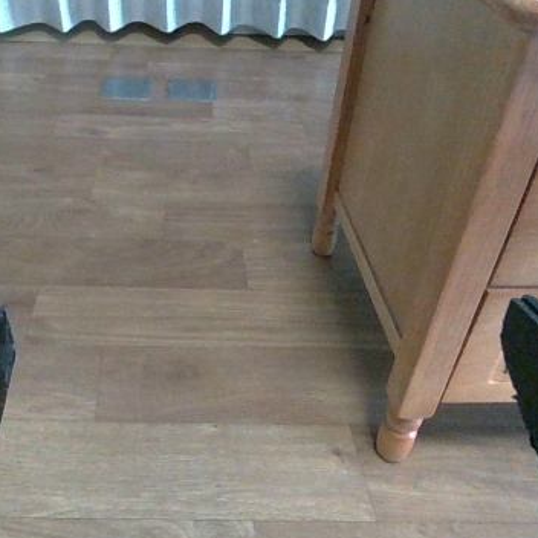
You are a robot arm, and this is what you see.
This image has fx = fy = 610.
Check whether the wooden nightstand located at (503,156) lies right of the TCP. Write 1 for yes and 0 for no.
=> 1
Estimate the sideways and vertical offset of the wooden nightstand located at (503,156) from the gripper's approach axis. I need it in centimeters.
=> Right by 21.9 cm, down by 12.7 cm.
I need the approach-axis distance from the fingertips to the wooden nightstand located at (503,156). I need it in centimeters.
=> Approx. 32.3 cm.
